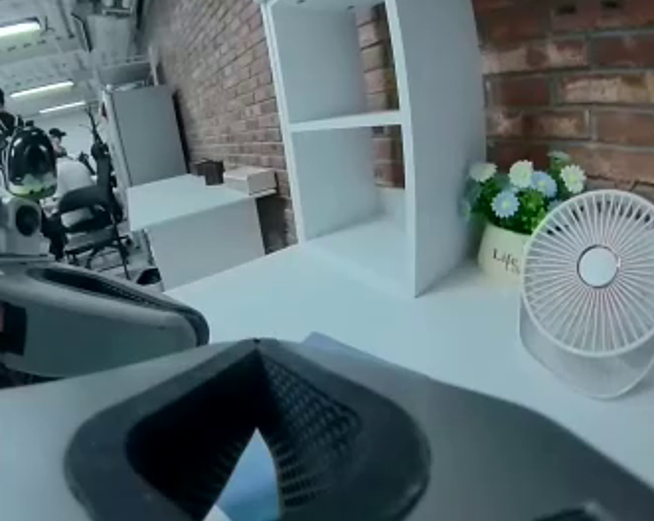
I want the one farther from the camera, point (396, 143) or point (133, 261).
point (133, 261)

Let me know the depth of point (508, 0).
37.4 cm

From where the camera is, is point (431, 358) the more distant one compared to point (216, 8)? Yes or no?
no

Please report the distance between the lens and point (297, 304).
45.6 cm

Checking: how far is point (481, 300) from my camera right now?
42.0 cm

Based on this photo, what's the distance between point (297, 304) and point (216, 8)?
150.7 cm

